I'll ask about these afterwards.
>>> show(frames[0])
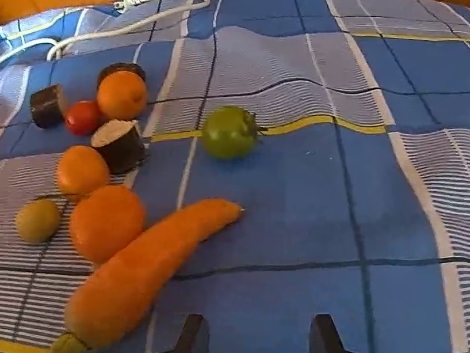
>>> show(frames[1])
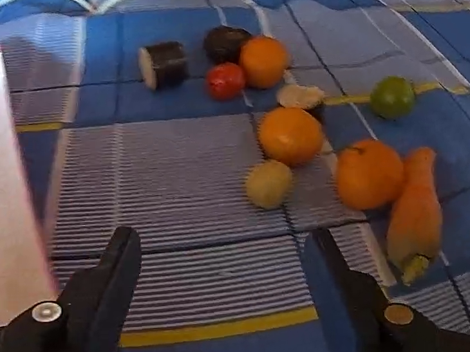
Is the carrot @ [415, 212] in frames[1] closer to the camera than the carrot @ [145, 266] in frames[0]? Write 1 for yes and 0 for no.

0

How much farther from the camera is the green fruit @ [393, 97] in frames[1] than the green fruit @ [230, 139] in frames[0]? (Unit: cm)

6.7 centimeters.

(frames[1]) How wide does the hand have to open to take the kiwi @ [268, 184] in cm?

2.4 centimeters.

